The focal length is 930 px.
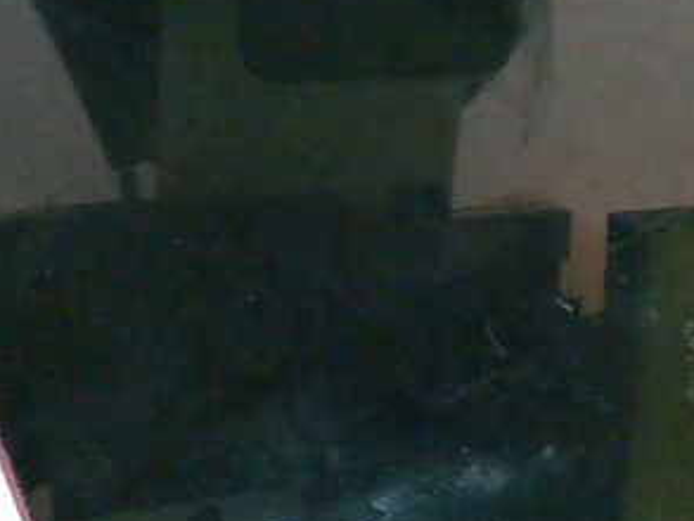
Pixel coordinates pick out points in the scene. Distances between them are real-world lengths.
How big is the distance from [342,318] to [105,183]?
0.077 ft

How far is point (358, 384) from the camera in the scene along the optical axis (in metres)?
0.086

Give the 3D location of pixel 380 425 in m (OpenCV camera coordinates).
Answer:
(0.003, 0.016, 0.087)

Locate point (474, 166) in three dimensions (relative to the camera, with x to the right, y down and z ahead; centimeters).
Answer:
(1.1, -0.8, 8.0)

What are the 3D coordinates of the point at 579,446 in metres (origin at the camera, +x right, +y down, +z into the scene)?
(0.022, 0.018, 0.088)

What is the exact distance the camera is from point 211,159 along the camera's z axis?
0.079 metres

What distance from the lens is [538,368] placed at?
3.36 inches

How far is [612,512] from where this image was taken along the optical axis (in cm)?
9.0

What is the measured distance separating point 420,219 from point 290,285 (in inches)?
0.51

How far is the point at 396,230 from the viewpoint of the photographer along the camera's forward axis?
0.082 metres

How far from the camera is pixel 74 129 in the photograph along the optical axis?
8.0cm

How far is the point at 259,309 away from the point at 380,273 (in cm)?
1.1

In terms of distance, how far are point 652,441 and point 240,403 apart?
0.039m

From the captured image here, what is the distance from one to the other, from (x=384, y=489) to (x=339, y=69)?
40 millimetres

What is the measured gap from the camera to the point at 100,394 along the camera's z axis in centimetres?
8.7

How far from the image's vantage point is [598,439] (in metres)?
0.087

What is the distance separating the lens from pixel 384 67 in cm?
7.7

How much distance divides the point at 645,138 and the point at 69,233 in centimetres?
5.1
